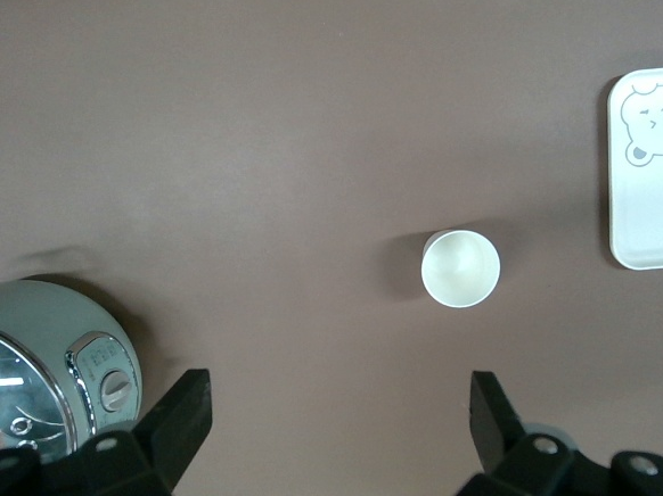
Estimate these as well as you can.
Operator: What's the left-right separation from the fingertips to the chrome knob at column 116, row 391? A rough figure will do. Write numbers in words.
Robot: twenty-five centimetres to the left
